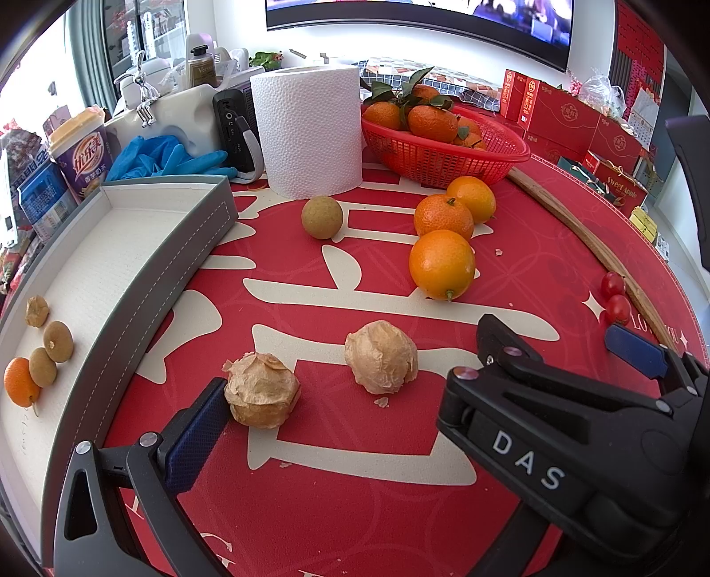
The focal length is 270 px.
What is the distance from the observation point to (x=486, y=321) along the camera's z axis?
0.373 feet

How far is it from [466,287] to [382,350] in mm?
58

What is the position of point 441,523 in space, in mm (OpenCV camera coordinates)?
(37, 88, 78)

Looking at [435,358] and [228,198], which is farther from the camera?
[228,198]

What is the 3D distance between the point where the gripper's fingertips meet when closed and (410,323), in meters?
0.04

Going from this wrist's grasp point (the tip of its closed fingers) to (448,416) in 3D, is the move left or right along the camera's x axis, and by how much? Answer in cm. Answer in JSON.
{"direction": "right", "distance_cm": 2.8}

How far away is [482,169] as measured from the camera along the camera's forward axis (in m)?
0.17

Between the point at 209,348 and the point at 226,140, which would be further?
the point at 226,140

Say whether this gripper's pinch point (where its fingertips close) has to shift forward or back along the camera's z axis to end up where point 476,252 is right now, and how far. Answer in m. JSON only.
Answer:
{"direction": "forward", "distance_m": 0.035}

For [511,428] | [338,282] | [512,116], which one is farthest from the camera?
[512,116]

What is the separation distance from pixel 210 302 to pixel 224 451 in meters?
0.08

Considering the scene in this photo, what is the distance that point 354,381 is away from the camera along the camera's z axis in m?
0.12

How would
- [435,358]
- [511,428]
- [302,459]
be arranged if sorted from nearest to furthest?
[511,428], [302,459], [435,358]

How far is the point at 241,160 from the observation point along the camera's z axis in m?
0.21

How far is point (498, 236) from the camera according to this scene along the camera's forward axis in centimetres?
17.7

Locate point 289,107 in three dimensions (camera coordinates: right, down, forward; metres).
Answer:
(-0.038, -0.124, 0.138)

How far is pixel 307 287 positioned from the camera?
14.7cm

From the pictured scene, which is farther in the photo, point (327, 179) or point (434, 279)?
point (327, 179)

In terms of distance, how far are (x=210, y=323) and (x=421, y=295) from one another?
0.378 ft

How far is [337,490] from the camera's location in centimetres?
8.9

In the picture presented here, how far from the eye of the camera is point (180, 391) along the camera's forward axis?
11.0 cm

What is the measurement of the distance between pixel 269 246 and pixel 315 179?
2.48 inches

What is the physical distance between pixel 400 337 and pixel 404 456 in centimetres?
5.0

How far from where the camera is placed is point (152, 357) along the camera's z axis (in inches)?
4.71

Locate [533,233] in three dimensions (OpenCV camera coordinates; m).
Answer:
(0.151, -0.057, 0.182)

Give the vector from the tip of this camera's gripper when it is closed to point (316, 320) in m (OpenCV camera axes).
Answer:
(-0.016, -0.026, 0.004)
